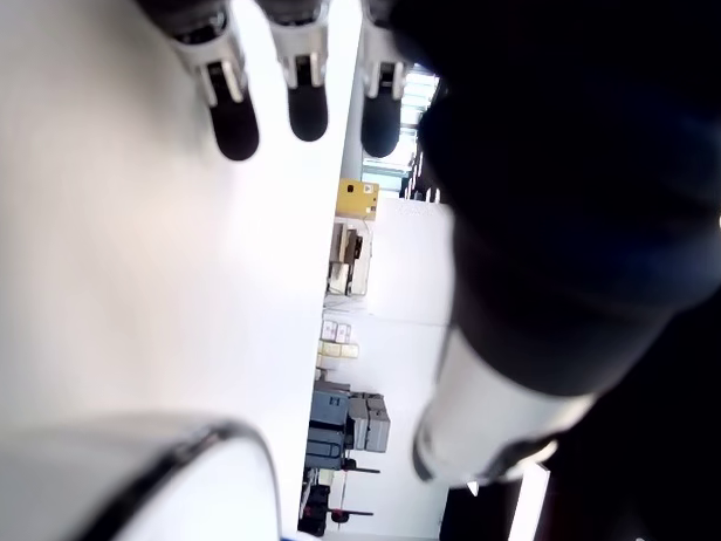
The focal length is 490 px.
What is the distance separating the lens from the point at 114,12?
0.250 ft

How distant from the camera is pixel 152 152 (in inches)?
4.27

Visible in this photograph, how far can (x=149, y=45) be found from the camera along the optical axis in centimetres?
9.3

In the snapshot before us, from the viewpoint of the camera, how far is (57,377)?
0.079m

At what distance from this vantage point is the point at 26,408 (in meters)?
0.069

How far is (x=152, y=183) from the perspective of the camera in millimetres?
111
